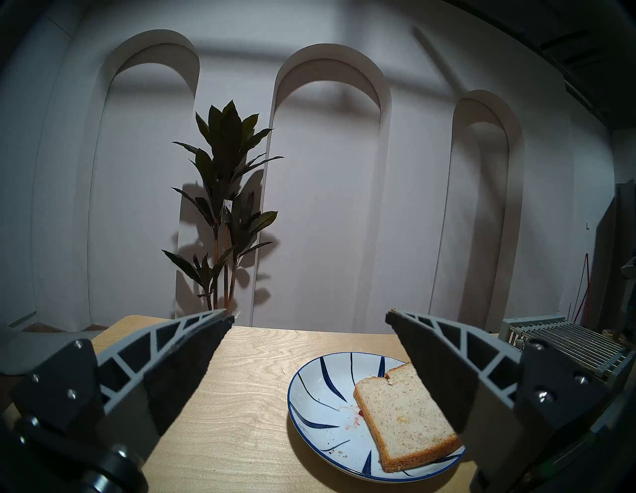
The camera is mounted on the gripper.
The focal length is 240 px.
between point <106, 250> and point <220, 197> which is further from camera Point <106, 250>
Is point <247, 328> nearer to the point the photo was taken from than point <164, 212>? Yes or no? Yes
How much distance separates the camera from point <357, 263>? 1.83 meters
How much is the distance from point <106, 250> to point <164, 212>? 0.54 meters
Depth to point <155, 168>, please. 1.55 meters
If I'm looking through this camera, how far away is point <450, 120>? 1.62 meters
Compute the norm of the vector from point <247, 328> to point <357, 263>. 1.44 meters
